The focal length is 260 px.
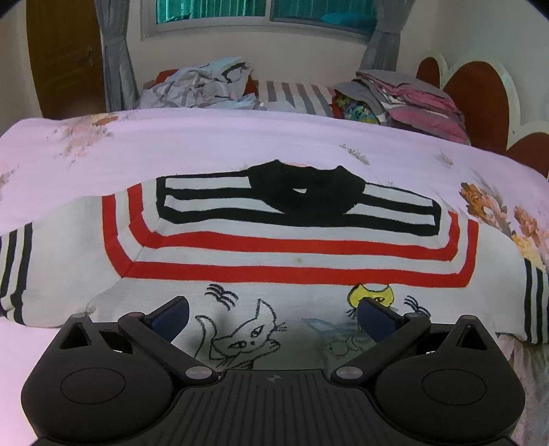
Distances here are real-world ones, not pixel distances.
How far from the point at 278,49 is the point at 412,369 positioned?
1892 millimetres

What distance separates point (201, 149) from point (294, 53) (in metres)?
1.56

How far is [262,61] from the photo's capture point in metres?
1.46

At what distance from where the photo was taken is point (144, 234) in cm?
25.8

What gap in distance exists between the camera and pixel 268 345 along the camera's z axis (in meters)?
0.20

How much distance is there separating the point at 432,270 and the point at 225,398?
0.930ft

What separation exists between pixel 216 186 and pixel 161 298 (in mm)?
161

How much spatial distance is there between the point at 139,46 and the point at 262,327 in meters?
2.02

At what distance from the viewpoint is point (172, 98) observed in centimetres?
103.0

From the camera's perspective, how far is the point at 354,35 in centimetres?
134.2

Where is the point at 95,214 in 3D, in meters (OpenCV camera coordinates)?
(-0.231, -0.031, 0.270)

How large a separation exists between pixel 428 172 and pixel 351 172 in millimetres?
172

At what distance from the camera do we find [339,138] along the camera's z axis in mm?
441

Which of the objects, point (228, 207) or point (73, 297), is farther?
point (228, 207)

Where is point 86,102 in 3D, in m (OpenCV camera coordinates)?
(-1.478, -1.060, 1.382)

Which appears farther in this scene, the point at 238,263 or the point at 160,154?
the point at 160,154

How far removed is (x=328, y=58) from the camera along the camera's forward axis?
145.9 cm

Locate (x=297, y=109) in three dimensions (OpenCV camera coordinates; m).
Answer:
(0.113, -0.671, 1.226)

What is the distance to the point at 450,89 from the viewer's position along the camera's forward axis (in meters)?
1.12

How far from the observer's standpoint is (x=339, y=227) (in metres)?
0.29

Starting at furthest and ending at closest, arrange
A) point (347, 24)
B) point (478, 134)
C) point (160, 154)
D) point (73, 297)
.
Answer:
point (347, 24) → point (478, 134) → point (160, 154) → point (73, 297)

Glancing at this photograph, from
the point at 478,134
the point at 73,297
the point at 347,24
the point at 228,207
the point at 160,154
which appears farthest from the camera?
the point at 347,24

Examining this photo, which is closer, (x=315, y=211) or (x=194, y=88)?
(x=315, y=211)
